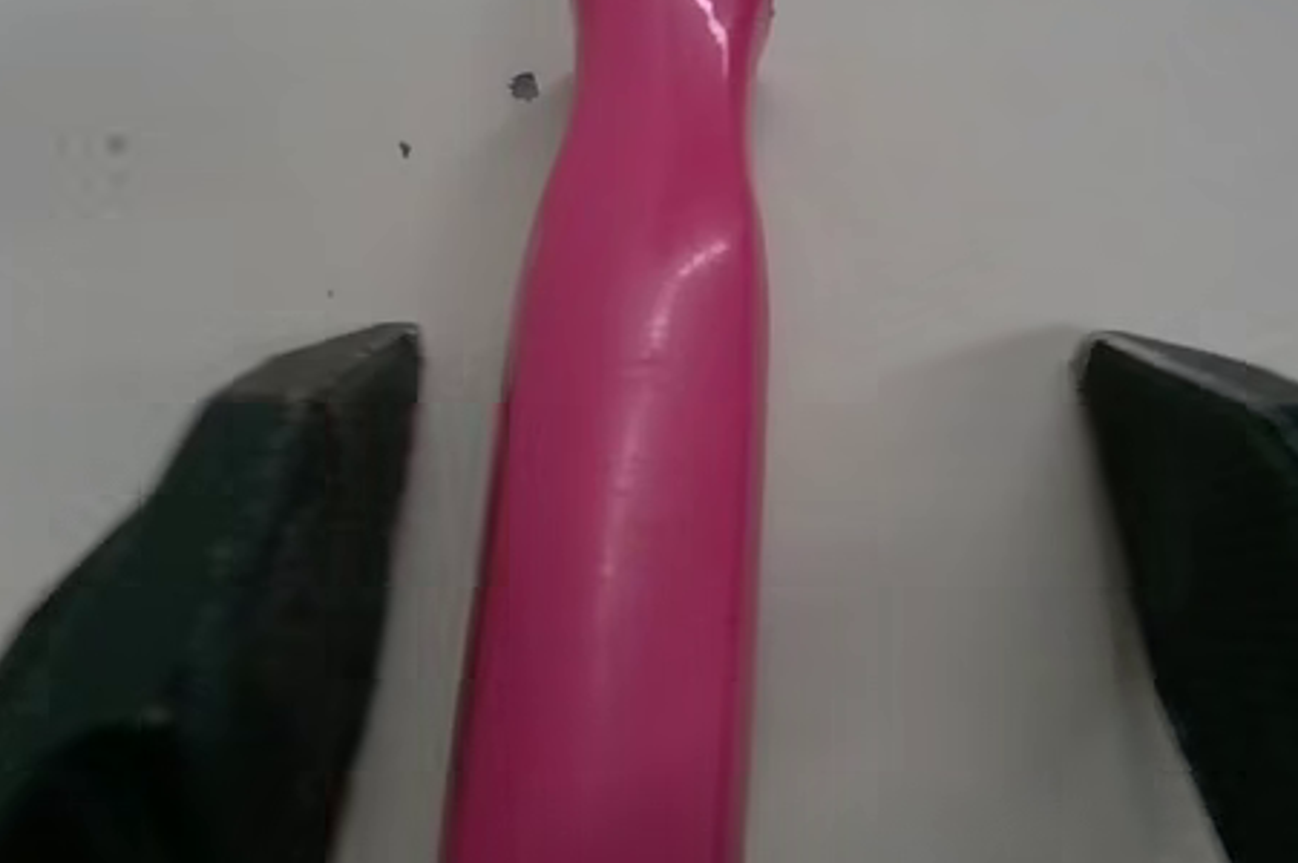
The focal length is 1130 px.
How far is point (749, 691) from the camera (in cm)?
8.2
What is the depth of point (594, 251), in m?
0.089
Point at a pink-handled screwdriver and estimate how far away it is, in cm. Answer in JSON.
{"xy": [594, 829], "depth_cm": 7.2}
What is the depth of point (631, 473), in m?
0.081
